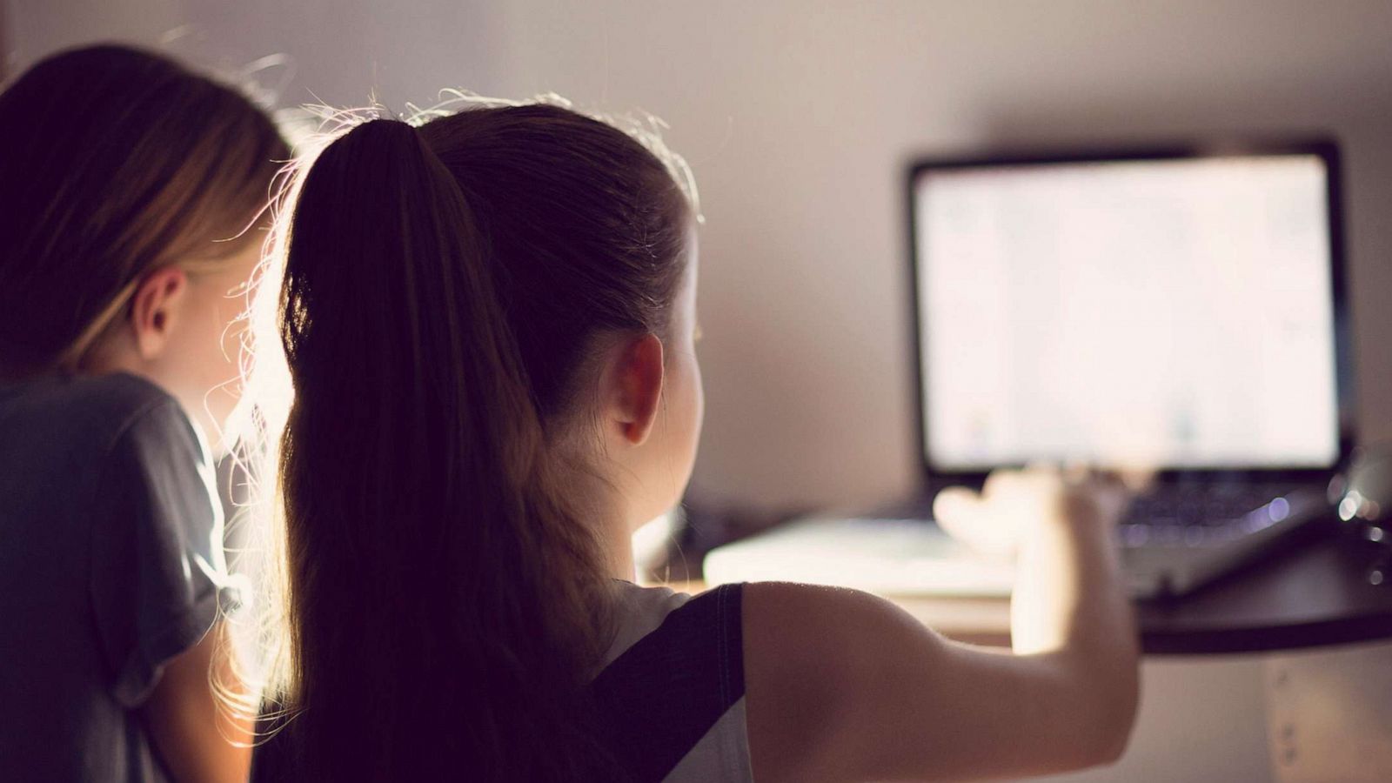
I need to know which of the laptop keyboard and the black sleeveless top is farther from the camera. The laptop keyboard
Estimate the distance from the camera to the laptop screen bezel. 5.2ft
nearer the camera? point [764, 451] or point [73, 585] Point [73, 585]
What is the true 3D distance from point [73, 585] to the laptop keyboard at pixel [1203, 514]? 2.6ft
